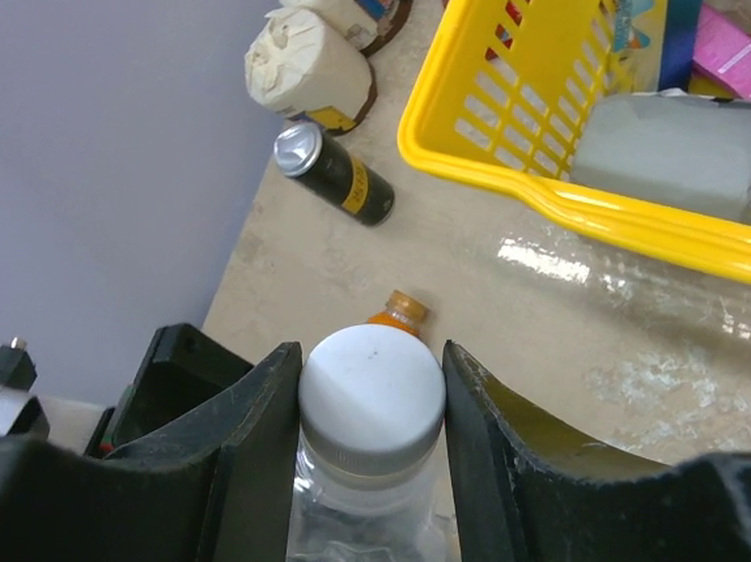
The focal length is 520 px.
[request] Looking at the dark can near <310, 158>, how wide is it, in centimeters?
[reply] 5.0
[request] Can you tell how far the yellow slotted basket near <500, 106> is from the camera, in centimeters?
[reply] 33.4
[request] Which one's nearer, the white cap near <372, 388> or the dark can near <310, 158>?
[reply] white cap
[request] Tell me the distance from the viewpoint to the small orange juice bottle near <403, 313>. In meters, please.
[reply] 0.520
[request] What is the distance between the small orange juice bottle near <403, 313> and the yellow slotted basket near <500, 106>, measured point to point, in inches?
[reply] 9.5
